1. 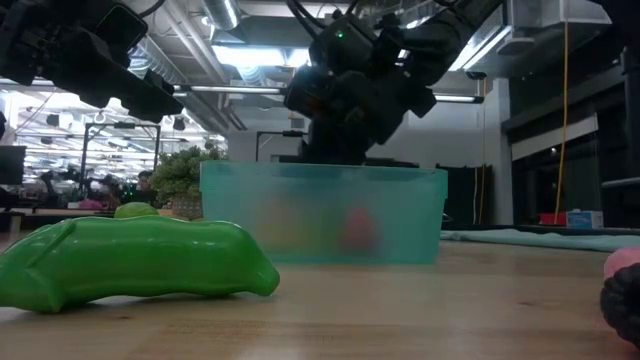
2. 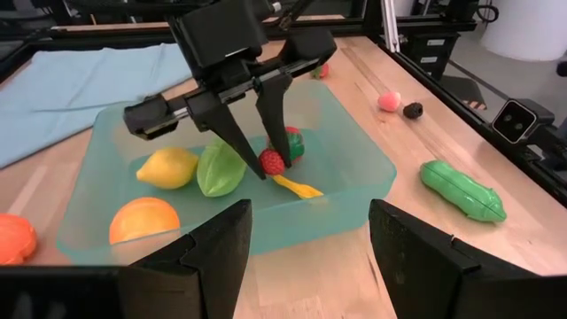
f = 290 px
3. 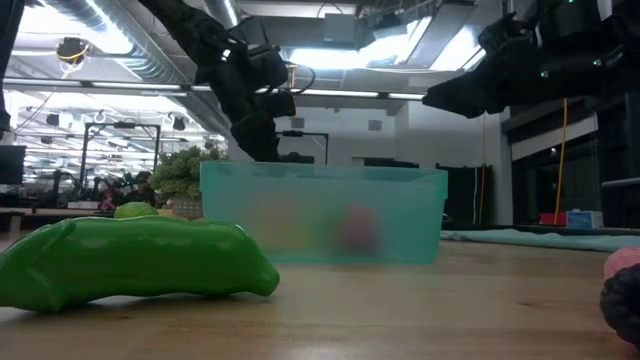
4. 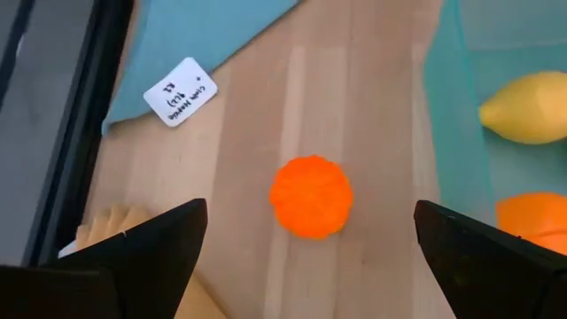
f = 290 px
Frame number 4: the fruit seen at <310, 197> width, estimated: 4.9 cm
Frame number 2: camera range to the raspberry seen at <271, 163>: 25.0 cm
